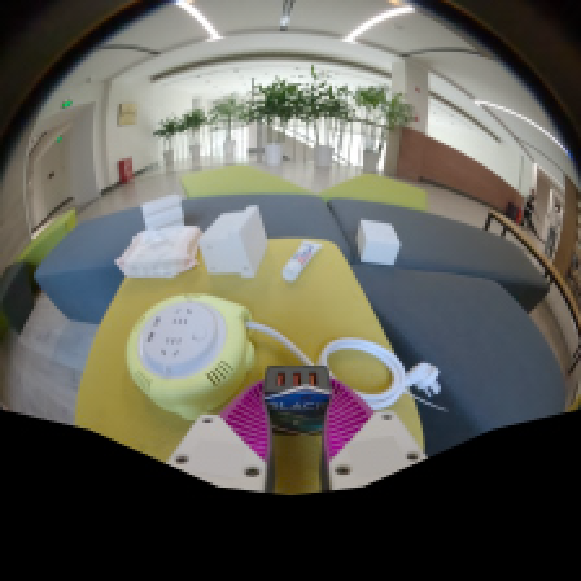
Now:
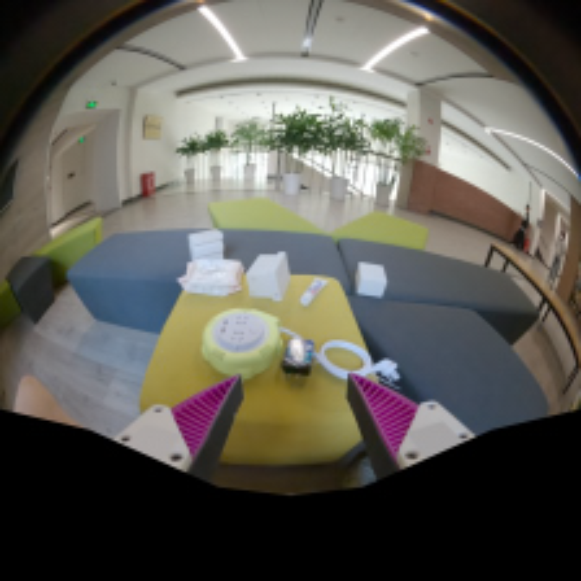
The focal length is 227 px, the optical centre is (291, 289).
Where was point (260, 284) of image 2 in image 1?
[220, 253]
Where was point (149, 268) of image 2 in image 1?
[103, 253]
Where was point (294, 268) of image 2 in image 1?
[273, 231]
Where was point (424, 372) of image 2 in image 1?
[463, 369]
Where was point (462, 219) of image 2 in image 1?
[454, 187]
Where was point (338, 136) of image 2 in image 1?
[321, 104]
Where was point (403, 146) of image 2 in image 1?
[390, 112]
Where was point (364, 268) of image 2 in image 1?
[368, 227]
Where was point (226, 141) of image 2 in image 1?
[205, 118]
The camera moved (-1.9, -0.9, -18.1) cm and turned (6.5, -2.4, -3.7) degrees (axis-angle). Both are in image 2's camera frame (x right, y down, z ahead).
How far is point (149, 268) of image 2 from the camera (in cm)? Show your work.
Same point in image 1: (103, 253)
Lens distortion: too large to triangulate
Estimated depth ≈ 71.8 cm
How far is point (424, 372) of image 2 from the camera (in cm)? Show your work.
Same point in image 1: (463, 369)
Lens distortion: too large to triangulate
Estimated depth ≈ 41.8 cm
